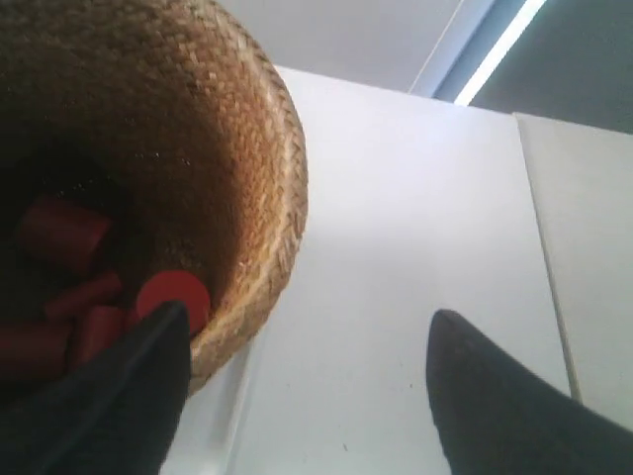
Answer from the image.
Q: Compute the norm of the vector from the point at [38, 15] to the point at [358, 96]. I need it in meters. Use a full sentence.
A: The straight-line distance between the point at [38, 15] and the point at [358, 96] is 0.407 m.
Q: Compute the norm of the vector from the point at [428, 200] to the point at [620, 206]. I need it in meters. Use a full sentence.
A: The straight-line distance between the point at [428, 200] and the point at [620, 206] is 0.252 m.
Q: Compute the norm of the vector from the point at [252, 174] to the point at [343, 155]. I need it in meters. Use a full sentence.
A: The straight-line distance between the point at [252, 174] and the point at [343, 155] is 0.313 m.
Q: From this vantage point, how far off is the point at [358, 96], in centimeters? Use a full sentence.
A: In this image, the depth of the point at [358, 96] is roughly 61.2 cm.
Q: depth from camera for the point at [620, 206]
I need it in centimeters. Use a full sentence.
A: Seen from the camera, the point at [620, 206] lies at a depth of 60.0 cm.
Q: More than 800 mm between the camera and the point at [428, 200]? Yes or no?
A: No.
